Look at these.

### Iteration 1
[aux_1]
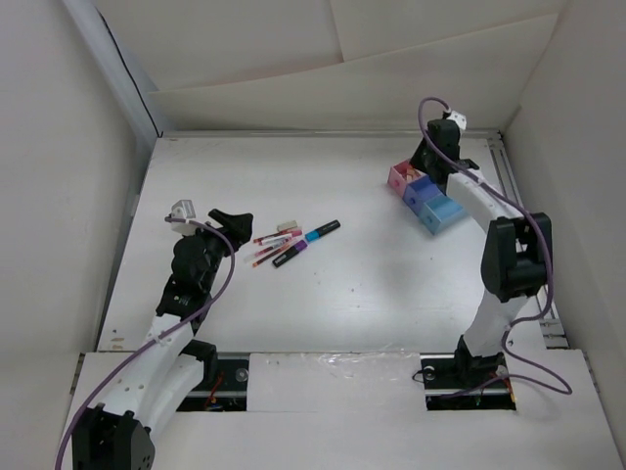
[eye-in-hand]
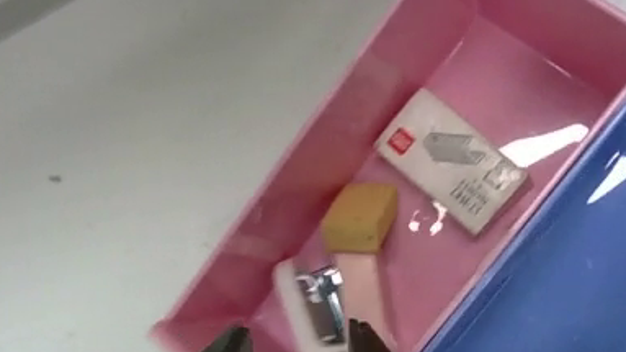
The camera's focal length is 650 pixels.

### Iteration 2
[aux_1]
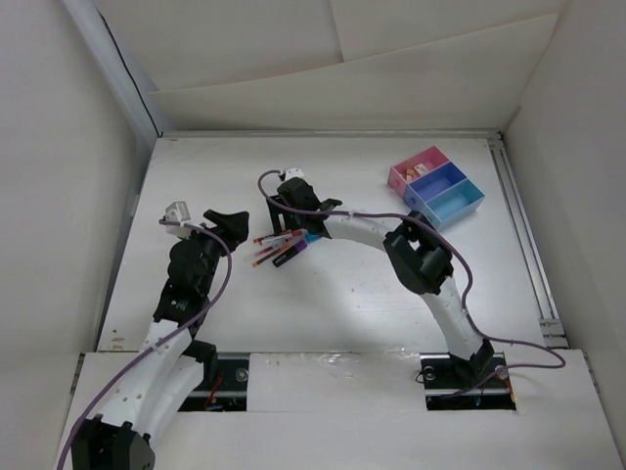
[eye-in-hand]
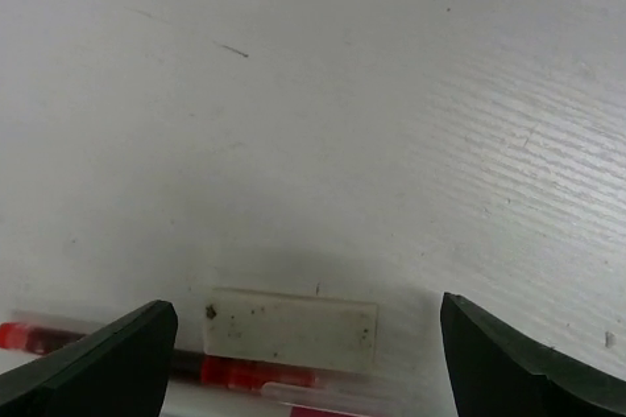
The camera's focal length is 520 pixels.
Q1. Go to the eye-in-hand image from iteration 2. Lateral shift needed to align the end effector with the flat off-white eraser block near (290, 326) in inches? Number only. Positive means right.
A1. -0.2

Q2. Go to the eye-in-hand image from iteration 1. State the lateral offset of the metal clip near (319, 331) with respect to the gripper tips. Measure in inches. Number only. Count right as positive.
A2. +0.2

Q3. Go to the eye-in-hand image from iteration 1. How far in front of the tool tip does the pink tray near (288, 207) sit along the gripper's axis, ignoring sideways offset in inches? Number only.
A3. 3.2

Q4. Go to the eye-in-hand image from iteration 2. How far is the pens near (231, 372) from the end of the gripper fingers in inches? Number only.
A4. 1.5

